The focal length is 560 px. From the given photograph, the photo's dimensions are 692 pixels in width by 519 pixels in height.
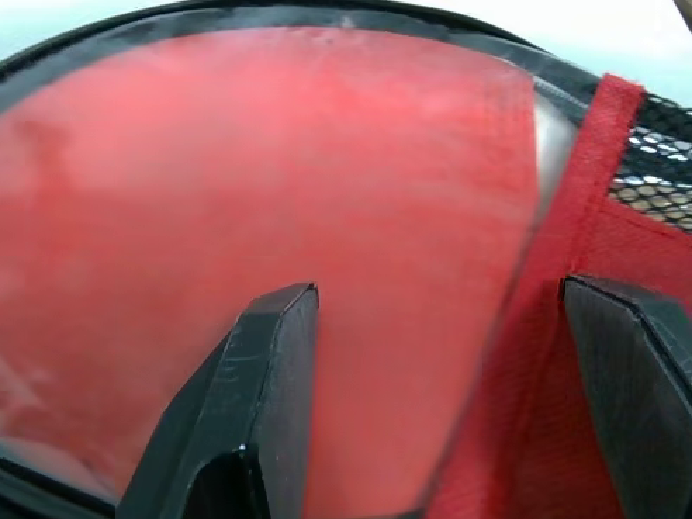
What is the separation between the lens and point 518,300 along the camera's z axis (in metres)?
0.11

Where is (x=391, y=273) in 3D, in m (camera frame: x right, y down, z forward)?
(0.010, 0.003, 0.118)

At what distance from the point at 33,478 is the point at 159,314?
0.04 metres

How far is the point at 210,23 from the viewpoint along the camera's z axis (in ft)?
0.56

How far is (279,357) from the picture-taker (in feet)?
0.26

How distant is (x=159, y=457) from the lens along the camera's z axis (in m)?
0.06

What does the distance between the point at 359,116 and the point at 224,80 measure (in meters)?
0.04

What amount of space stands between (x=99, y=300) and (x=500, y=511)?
3.32 inches

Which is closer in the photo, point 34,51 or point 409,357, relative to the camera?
point 409,357

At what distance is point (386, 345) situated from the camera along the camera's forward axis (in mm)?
107

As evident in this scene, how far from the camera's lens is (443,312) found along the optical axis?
0.11m

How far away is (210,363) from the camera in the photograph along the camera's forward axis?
76 millimetres

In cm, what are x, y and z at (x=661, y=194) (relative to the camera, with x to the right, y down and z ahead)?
(6.9, -1.4, 11.5)

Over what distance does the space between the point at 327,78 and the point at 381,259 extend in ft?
0.21

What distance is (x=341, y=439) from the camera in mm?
93

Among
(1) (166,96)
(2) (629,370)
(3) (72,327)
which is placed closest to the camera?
(2) (629,370)

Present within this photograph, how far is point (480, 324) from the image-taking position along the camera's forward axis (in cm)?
10.9

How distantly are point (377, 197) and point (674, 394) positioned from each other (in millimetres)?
79

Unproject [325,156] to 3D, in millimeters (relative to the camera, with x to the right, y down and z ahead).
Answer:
(-5, -26, 138)

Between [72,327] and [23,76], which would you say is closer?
[72,327]

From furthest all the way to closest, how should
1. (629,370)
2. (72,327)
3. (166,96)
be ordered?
(166,96), (72,327), (629,370)

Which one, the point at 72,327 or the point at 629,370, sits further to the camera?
the point at 72,327
